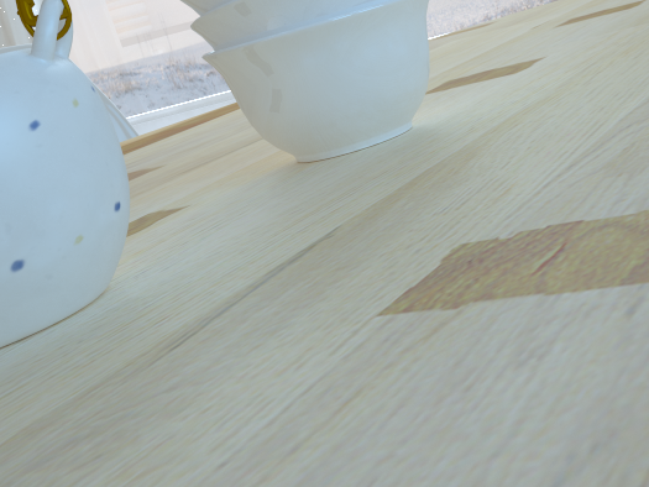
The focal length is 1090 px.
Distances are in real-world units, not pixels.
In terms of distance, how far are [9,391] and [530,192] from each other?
195 mm

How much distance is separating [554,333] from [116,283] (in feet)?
0.90

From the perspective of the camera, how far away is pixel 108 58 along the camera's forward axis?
390cm

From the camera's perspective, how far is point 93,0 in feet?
12.6

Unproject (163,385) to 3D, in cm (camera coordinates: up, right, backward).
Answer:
(-4, -5, -33)

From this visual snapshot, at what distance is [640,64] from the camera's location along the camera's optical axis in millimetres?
657

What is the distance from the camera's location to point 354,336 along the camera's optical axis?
311 millimetres

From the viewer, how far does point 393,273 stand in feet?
1.19

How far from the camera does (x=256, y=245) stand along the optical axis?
18.9 inches

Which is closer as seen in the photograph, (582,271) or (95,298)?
(582,271)

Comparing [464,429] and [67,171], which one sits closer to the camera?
[464,429]

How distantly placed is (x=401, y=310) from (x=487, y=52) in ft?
2.61

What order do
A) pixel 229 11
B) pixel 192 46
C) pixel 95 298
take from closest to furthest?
pixel 95 298, pixel 229 11, pixel 192 46

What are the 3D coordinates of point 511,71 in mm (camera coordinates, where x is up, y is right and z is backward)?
(135, 146, -845)

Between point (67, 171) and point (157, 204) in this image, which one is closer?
point (67, 171)

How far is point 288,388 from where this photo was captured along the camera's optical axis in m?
0.29

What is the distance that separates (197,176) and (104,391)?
0.47 meters

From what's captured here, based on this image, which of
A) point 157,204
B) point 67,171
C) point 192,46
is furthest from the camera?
point 192,46

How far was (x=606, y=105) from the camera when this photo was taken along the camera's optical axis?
1.80ft

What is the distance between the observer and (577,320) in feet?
0.87

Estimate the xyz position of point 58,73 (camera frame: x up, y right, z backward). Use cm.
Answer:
(7, -11, -44)

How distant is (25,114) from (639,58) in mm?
418

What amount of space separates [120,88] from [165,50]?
263 millimetres
